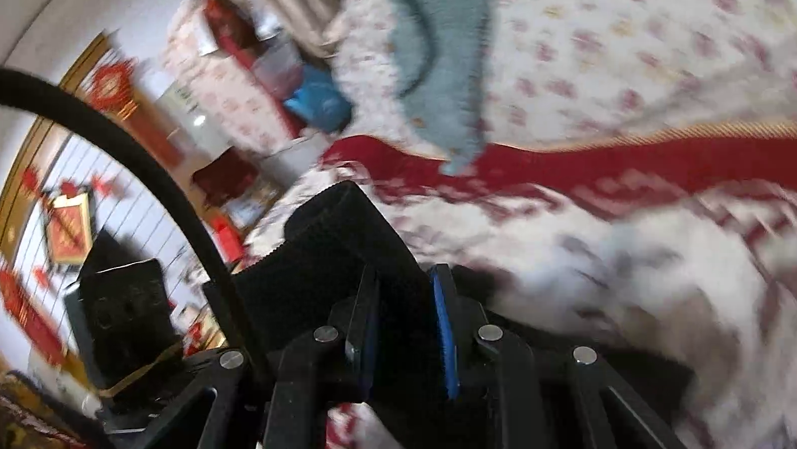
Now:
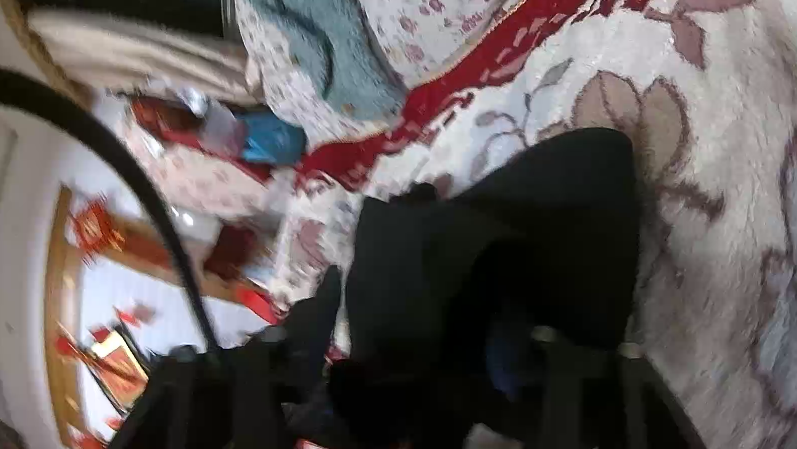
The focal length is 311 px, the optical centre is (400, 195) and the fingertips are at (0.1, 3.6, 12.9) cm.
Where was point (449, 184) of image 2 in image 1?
[507, 285]
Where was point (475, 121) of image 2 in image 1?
[557, 237]
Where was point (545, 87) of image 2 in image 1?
[647, 265]
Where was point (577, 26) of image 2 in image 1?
[696, 221]
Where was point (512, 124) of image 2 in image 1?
[598, 273]
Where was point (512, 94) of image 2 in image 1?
[608, 239]
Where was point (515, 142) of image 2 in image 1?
[595, 295]
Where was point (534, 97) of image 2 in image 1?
[633, 265]
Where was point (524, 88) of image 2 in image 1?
[623, 244]
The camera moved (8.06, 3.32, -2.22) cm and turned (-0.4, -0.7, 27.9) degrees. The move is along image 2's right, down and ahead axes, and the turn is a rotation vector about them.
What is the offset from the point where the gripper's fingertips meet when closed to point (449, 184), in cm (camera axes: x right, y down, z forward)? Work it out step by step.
In image 1: (507, 285)
Lens distortion: too large to triangulate
Depth: about 27.9 cm
Right of the camera = (x - centre x) * depth / focal length = (449 - 400) * 27.9 / 311 = 4.4 cm
Down from the camera = (y - centre y) * depth / focal length = (184 - 195) * 27.9 / 311 = -1.0 cm
From the fingertips = (right, down, depth) - fingertips = (4.4, -1.0, 27.9) - (0.1, 3.6, 12.9) = (4.3, -4.6, 15.0) cm
Between the fingers? no
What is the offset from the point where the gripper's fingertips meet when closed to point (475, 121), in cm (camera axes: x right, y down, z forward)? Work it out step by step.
In image 1: (557, 237)
Lens distortion: too large to triangulate
Depth: about 28.2 cm
Right of the camera: about 7.1 cm
Down from the camera: about -7.0 cm
From the fingertips = (right, down, depth) - fingertips = (7.1, -7.0, 28.2) - (0.1, 3.6, 12.9) = (7.0, -10.6, 15.3) cm
Between the fingers? no
